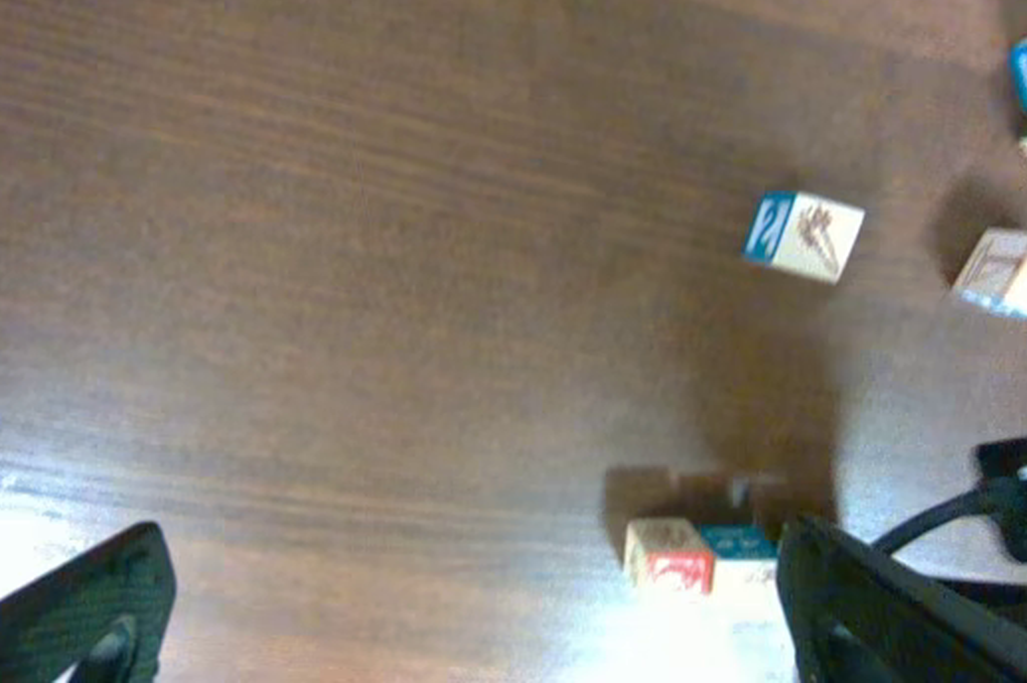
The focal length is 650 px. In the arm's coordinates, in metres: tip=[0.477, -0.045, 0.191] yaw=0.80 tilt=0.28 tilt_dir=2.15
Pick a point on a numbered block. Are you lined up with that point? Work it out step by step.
Numbered block: at (803, 235)
Going straight down, the gripper lands at: (449, 323)
Gap right in the image: about 0.143 m
Gap up in the image: about 0.042 m
Image right, in the arm's axes = (cos(yaw), sin(yaw)) = (cos(0.80), sin(0.80)) = (0.697, 0.717)
Image up, in the arm's axes = (-sin(yaw), cos(yaw)) = (-0.717, 0.697)
Move = gap right * image right + gap up * image up = 0.143 * (0.697, 0.717) + 0.042 * (-0.717, 0.697) = (0.070, 0.132) m
Target = tip + move = (0.477, -0.045) + (0.070, 0.132) = (0.547, 0.087) m
Length of the move = sqrt(0.070^2 + 0.132^2) = 0.149 m
Lined up (within 0.02 m)? 0.149 >= 0.02, so no
